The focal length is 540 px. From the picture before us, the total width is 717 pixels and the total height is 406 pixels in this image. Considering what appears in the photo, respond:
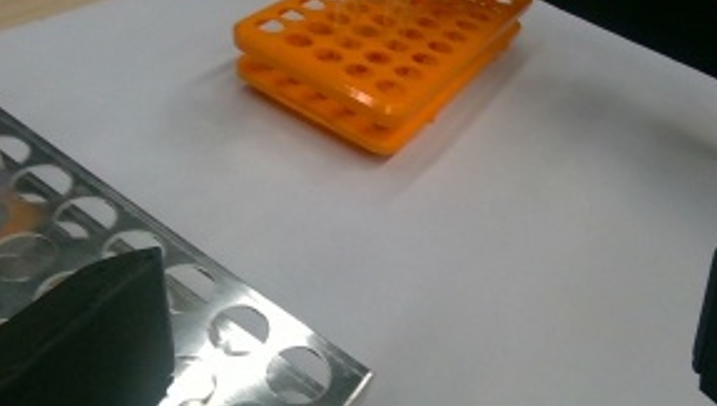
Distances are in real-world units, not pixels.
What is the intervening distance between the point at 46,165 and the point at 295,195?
136 millimetres

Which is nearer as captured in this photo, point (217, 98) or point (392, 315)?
point (392, 315)

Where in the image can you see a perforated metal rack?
(38,287)

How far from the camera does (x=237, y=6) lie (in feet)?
1.489

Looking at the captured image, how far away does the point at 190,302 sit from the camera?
0.173 metres

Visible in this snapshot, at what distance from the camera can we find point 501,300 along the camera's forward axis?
0.937 ft

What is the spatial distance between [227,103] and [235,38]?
0.043 meters

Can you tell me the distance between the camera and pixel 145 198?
296 mm

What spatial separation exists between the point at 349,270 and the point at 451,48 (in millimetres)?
175

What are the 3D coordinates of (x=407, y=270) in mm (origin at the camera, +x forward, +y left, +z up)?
(290, -26, -36)

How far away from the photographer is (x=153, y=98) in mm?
355

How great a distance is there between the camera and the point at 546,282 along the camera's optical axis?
0.299 metres

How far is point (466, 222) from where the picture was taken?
32.2cm

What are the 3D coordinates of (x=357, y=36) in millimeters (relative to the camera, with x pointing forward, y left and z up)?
(356, 0, 108)

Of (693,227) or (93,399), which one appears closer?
(93,399)

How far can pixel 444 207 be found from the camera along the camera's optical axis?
32.8cm

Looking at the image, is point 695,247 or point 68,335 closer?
point 68,335

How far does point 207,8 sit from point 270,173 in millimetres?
194
